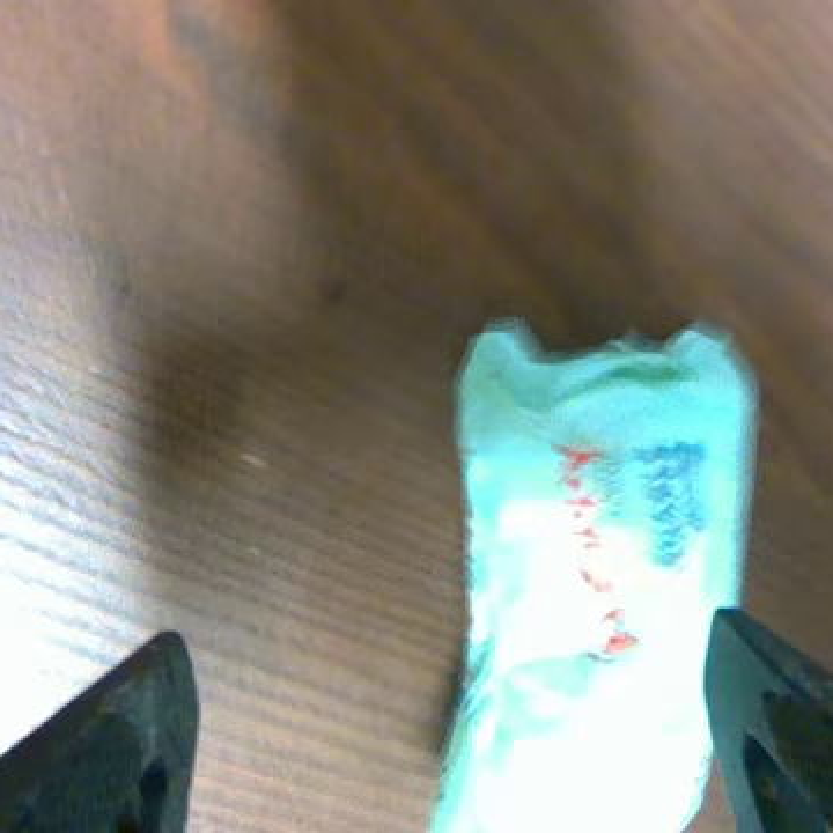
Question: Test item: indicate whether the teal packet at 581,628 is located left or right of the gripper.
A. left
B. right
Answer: B

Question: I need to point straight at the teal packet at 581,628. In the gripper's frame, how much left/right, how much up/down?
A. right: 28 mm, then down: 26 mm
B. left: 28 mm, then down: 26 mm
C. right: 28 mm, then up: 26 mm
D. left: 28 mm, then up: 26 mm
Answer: A

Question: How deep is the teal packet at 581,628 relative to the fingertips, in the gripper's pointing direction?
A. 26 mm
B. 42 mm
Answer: B

